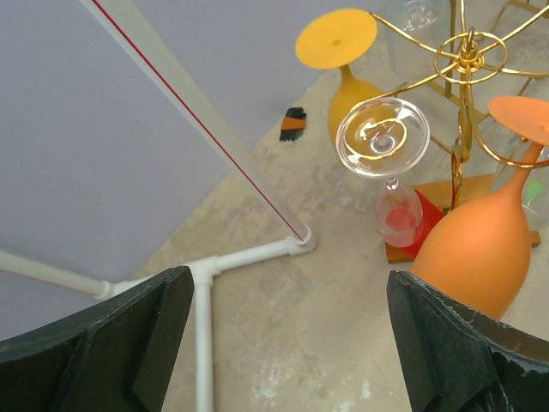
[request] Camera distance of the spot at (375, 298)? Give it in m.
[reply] 0.539 m
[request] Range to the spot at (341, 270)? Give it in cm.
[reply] 57.7 cm
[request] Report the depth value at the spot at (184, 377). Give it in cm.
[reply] 59.3 cm
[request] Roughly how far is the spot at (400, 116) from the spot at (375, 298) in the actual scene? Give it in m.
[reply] 0.343 m
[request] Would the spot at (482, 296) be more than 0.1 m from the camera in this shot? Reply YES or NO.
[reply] YES
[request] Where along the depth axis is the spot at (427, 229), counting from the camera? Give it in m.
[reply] 0.466 m
